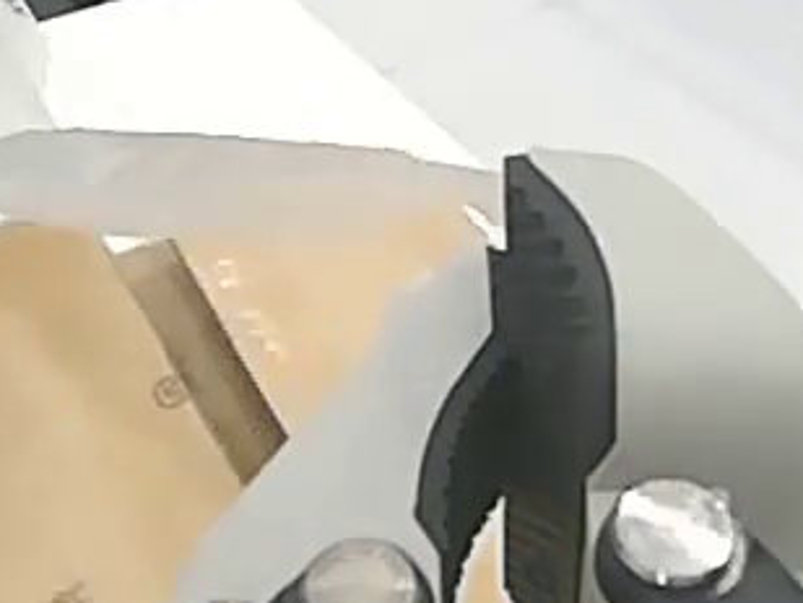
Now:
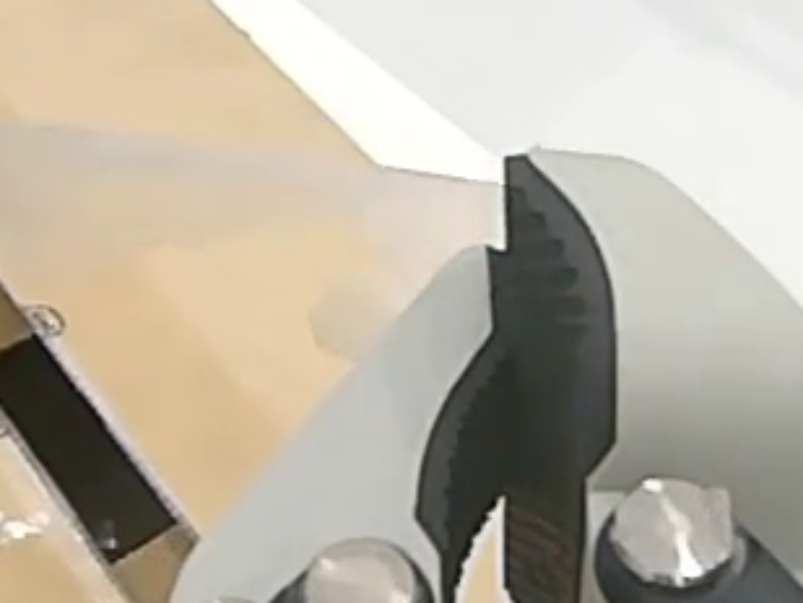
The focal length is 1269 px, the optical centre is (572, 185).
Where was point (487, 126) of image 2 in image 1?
hidden
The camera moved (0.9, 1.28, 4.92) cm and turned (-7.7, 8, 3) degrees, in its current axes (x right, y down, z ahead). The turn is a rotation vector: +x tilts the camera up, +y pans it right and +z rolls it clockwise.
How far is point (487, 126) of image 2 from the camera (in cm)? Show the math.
In image 1: hidden, so can't triangulate
Estimated depth ≈ 143.1 cm
